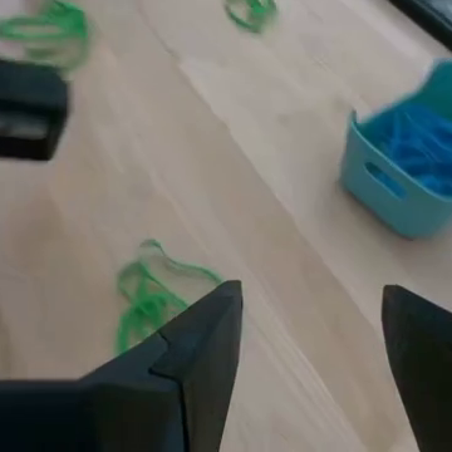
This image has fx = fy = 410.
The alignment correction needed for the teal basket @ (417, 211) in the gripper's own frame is 3.2 inches right and 1.1 inches down.
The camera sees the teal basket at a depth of 10.5 inches.
